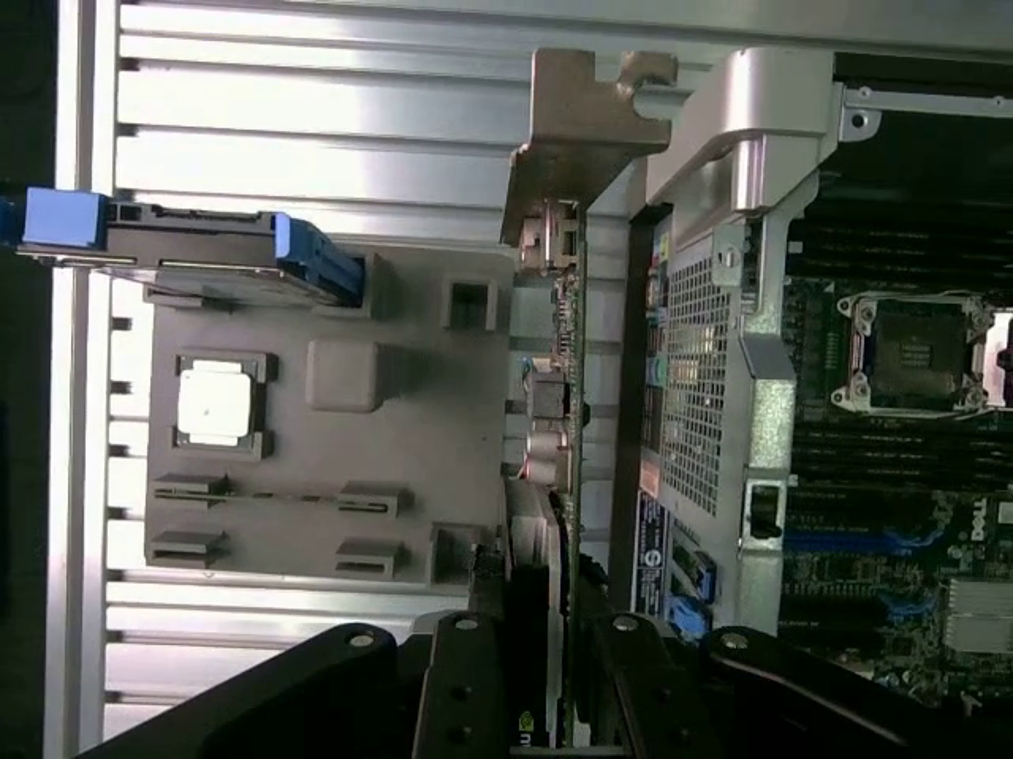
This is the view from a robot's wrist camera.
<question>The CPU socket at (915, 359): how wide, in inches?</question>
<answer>About 3.2 inches</answer>
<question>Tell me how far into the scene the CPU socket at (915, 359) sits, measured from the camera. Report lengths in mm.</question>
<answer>About 376 millimeters</answer>
